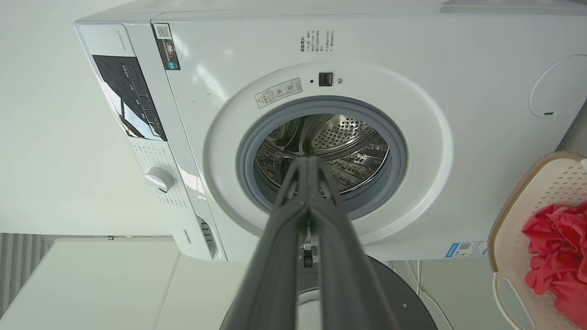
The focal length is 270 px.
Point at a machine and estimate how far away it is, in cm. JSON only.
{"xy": [419, 81], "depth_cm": 41.9}
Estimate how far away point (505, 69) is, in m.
0.410
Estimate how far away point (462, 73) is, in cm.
41.2
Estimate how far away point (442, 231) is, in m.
0.648
